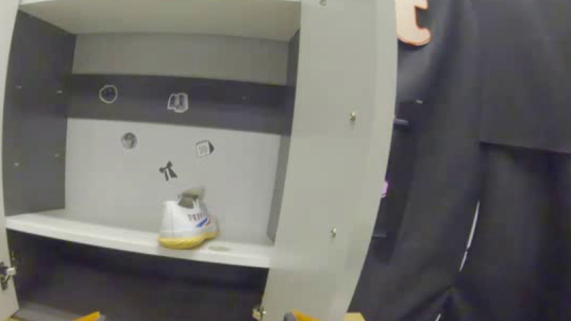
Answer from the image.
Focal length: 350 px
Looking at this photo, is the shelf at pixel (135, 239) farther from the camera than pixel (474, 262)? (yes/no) no
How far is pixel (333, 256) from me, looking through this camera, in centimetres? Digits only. 24.2
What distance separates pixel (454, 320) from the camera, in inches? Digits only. 38.3
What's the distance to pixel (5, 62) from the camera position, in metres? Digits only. 0.391
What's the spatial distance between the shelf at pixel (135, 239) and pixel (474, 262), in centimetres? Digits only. 106.1
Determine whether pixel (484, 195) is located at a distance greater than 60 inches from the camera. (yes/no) no
